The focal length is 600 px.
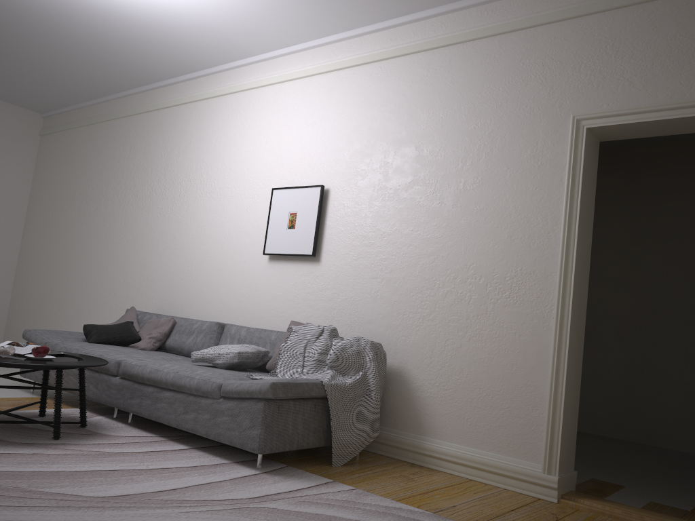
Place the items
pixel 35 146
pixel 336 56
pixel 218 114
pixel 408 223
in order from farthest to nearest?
pixel 35 146 → pixel 218 114 → pixel 336 56 → pixel 408 223

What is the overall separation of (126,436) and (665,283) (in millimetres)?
5351

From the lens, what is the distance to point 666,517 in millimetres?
3157

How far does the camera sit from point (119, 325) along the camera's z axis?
202 inches

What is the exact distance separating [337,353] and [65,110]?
19.7 feet

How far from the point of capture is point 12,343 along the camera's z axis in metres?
3.83

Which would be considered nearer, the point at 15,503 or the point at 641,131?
the point at 15,503

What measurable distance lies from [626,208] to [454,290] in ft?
11.9

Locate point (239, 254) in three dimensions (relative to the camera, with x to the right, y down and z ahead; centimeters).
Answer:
(-117, -6, 533)

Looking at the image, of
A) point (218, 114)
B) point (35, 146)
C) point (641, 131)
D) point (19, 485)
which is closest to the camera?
point (19, 485)

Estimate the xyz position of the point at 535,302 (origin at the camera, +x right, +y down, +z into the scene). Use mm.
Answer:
(990, 248, 3623)

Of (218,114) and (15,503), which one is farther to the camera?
(218,114)

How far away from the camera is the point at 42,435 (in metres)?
3.48

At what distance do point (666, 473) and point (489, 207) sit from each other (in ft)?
8.75

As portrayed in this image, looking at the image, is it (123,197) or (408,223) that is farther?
(123,197)

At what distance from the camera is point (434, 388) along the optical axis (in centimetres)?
395

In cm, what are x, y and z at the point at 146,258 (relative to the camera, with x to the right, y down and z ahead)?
(-231, -2, 619)

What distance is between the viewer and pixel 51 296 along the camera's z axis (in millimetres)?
7306

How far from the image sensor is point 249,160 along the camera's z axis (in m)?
5.45

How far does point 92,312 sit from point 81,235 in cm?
103

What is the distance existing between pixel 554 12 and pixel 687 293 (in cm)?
368

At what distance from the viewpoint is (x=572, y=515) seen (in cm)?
313

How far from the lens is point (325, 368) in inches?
152
